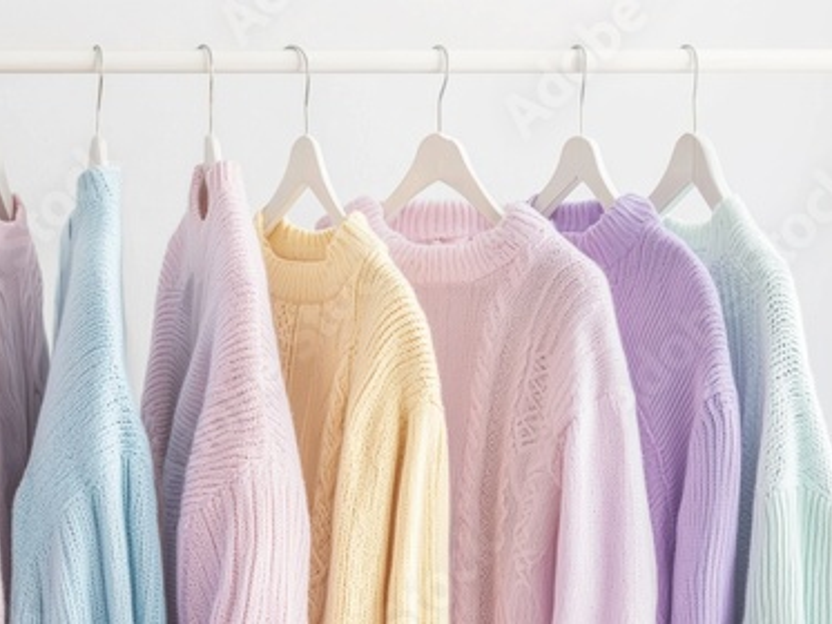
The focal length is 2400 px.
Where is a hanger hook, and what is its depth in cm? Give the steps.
Position in the image: (99, 83)
Edge pixels: (99, 45), (99, 134)
Apparent span = 134 - 45 = 89 px
Real span ≈ 9.9 cm
Depth = focal length · real span / apparent span = 2400 · 9.9 / 89 = 267.0 cm
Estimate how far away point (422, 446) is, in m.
2.42
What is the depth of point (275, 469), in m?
2.36
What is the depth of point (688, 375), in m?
2.54
